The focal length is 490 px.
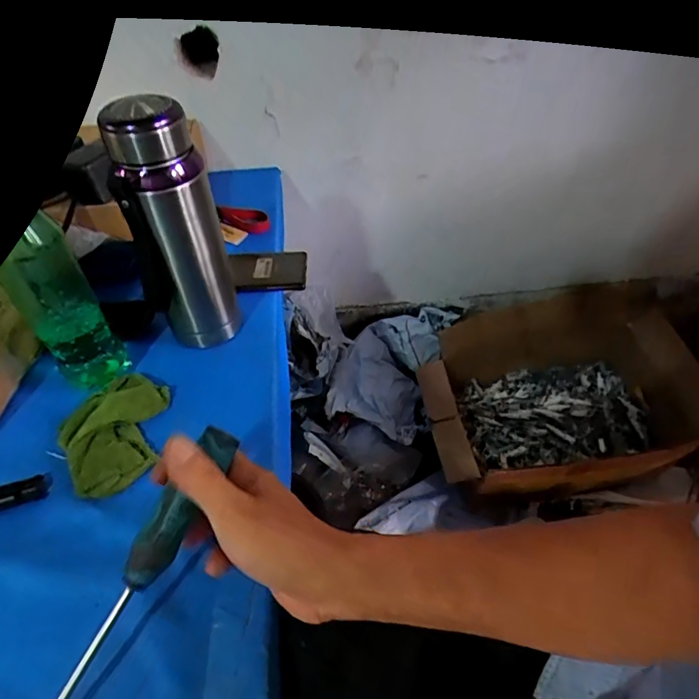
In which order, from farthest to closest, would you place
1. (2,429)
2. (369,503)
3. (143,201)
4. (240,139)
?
1. (369,503)
2. (240,139)
3. (2,429)
4. (143,201)

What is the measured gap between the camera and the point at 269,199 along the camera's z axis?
0.785 m

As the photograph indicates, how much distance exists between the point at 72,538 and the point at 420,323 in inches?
31.33

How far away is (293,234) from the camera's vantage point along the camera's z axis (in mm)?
1000

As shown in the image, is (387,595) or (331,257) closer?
(387,595)

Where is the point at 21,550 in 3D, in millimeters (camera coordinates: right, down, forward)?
(-256, 157, 381)

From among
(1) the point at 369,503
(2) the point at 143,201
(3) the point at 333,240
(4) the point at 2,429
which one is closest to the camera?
(2) the point at 143,201

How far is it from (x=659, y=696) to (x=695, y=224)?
958mm

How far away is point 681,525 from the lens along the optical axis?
285 mm

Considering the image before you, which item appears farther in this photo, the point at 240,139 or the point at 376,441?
the point at 376,441

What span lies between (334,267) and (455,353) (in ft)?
1.080

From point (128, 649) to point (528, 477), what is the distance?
2.436 feet

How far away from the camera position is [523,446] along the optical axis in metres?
1.012

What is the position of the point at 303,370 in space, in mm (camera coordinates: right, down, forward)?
(-94, 42, 989)

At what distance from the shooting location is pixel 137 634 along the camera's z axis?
33.9 cm

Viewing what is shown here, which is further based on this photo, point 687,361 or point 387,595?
point 687,361

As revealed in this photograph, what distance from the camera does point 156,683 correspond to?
32.2cm

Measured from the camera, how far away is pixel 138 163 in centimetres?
40.2

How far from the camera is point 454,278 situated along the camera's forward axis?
1281 mm

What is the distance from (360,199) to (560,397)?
60.9 centimetres

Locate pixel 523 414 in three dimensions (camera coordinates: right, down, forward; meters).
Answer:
(0.379, 0.141, 1.061)

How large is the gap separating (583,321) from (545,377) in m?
0.152

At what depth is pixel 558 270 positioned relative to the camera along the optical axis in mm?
1166
